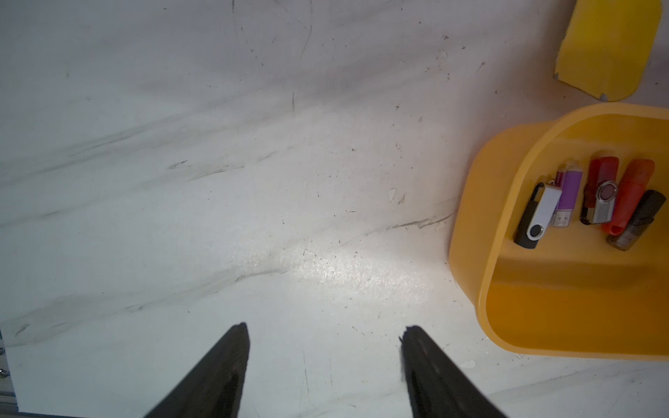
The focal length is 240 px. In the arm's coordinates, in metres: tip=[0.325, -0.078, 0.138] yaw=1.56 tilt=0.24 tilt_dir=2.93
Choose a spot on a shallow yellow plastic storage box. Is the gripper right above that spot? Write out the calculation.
Shallow yellow plastic storage box: pixel (572, 296)
Where the gripper would land: (323, 233)
Offset right in the picture ≈ 0.248 m
Offset up in the picture ≈ -0.066 m
Picture right, in the arm's axes = (cos(yaw), sin(yaw)) = (cos(1.56), sin(1.56)) = (0.011, 1.000)
Picture up, in the arm's axes = (-sin(yaw), cos(yaw)) = (-1.000, 0.011)
Move = offset right × picture right + offset up × picture up = 0.248 × (0.011, 1.000) + (-0.066) × (-1.000, 0.011) = (0.069, 0.247) m
New position = tip + move = (0.325, -0.078) + (0.069, 0.247) = (0.394, 0.169) m
Length of the move = √(0.069² + 0.247²) = 0.256 m
Lined up (within 0.02 m)? 0.256 ≥ 0.02, so no
